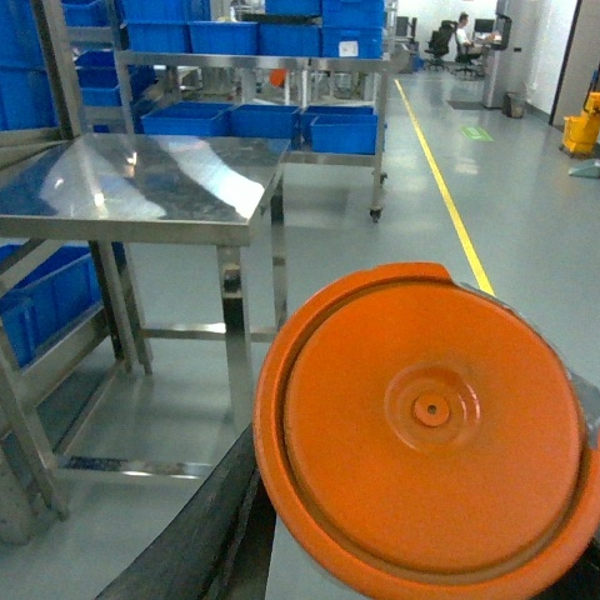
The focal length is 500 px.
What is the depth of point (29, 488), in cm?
126.6
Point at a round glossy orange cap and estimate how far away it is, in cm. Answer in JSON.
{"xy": [428, 461], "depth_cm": 6.7}
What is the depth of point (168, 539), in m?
0.065
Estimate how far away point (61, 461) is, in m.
1.108
